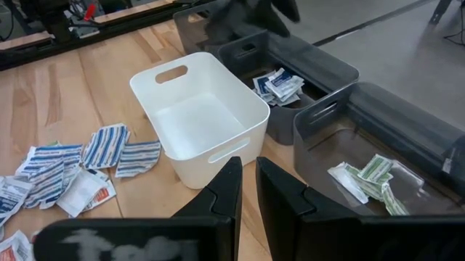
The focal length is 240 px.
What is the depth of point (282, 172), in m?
0.087
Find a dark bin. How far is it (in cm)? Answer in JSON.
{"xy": [360, 123], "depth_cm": 35.0}
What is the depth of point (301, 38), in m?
2.364
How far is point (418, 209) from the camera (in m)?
0.268
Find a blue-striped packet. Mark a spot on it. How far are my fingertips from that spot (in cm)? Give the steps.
Where the fingertips would meet: pixel (253, 169), depth ≈ 10.9 cm
Blue-striped packet: pixel (139, 158), depth ≈ 35.0 cm
Ahead = object depth − fingertip depth = 35.0 − 10.9 = 24.1 cm
Right of the fingertips ≈ -14.6 cm
Down from the fingertips ≈ 2.4 cm
Total distance = √(ahead² + right² + down²) = √(24.1² + (-14.6)² + 2.4²) = 28.3 cm
